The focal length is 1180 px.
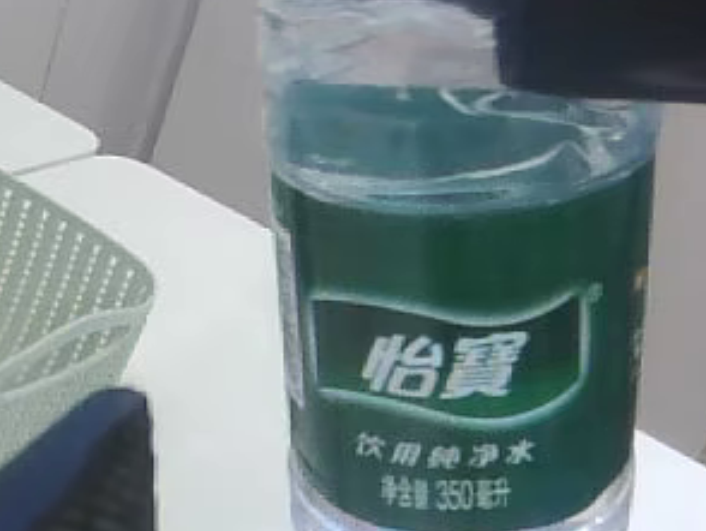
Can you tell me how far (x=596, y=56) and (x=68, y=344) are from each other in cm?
33.7

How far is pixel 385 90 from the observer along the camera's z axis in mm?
168

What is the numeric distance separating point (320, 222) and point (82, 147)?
26.10 inches

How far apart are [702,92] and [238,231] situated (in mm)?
613

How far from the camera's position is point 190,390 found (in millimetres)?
597

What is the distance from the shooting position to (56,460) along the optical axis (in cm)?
10.5

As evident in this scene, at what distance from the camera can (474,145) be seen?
0.550 ft

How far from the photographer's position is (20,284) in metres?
0.52

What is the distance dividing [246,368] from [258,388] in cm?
1.7

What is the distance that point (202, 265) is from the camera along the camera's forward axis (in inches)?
28.11

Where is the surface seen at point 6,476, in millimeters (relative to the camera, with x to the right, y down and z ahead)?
(-28, 17, 102)

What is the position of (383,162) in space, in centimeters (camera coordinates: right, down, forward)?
(0.4, -1.5, 17.0)

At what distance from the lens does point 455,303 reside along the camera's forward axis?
17.4 centimetres

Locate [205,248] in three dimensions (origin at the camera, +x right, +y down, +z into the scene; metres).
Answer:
(-0.089, -0.011, 0.732)

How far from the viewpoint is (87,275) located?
1.650ft

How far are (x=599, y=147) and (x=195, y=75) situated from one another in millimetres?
1596

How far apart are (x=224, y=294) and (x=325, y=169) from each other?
52.1 centimetres

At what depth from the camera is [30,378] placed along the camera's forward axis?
1.469ft
